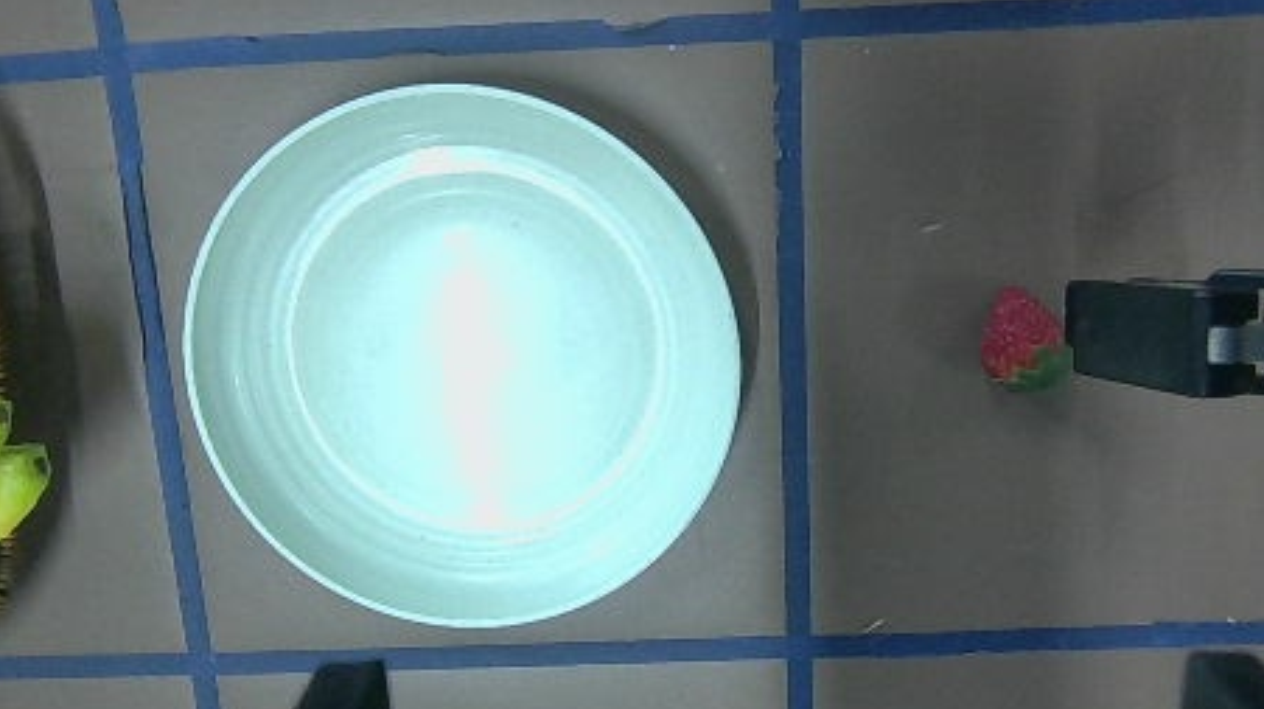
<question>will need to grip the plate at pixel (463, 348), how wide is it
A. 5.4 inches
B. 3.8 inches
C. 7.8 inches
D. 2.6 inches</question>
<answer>C</answer>
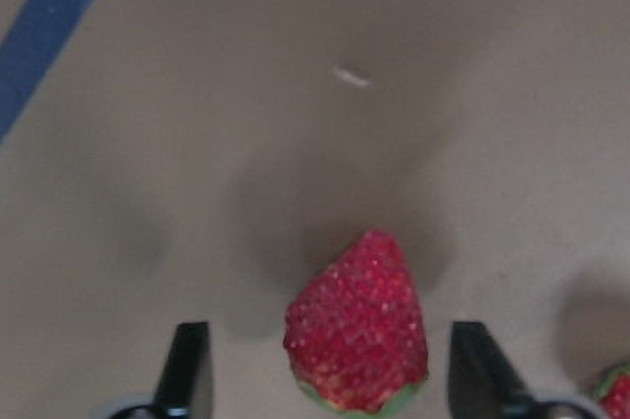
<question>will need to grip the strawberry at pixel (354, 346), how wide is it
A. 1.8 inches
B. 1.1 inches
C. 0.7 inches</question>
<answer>B</answer>
